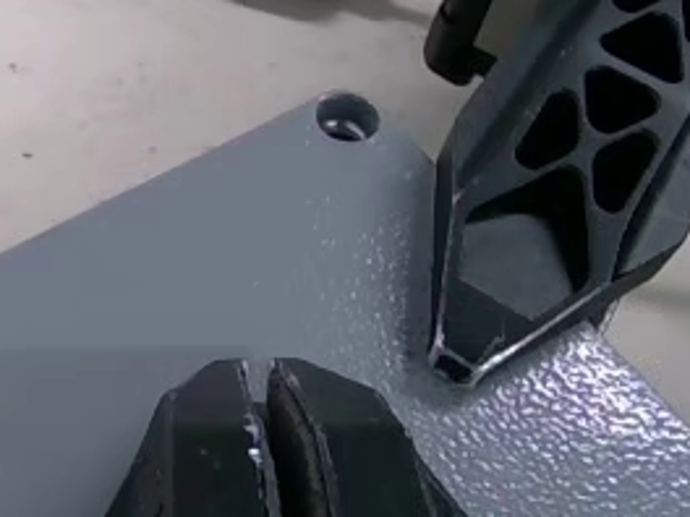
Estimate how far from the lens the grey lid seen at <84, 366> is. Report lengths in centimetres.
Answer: That's 10.3 cm.
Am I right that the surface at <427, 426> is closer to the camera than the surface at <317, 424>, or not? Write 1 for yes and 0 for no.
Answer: 0
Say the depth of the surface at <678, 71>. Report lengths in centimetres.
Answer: Its depth is about 13.6 cm.
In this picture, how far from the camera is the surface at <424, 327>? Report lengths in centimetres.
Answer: Around 11.6 cm.
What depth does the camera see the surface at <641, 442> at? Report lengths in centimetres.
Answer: It's roughly 11.4 cm from the lens.
